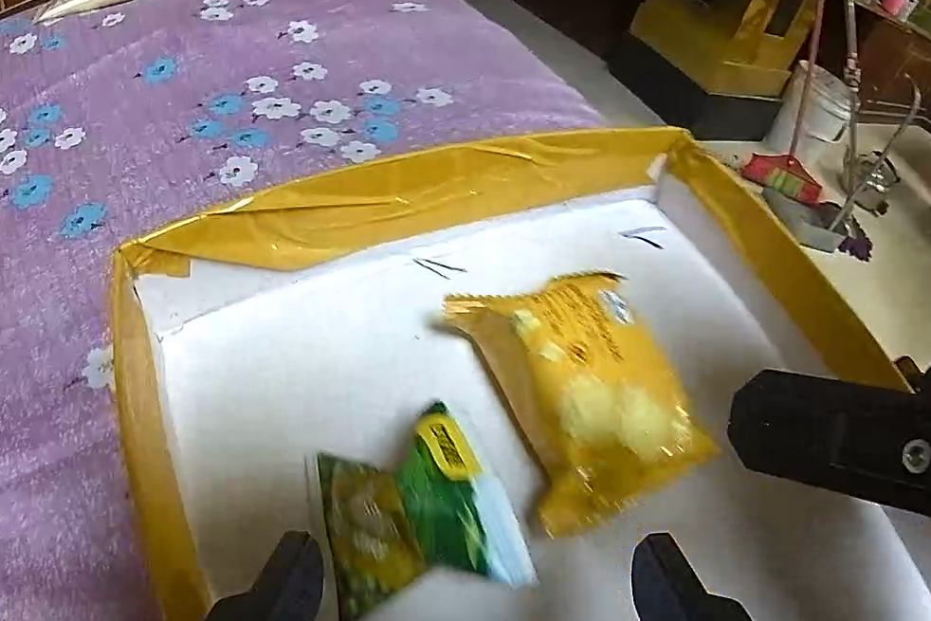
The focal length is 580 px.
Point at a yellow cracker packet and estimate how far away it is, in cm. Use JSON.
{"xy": [586, 410], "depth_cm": 15.8}
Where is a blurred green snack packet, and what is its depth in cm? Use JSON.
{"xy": [414, 516], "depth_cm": 13.3}
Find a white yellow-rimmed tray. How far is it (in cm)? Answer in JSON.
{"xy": [144, 416], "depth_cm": 13.4}
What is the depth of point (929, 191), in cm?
232.9
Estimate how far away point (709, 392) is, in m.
0.20
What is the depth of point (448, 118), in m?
0.28
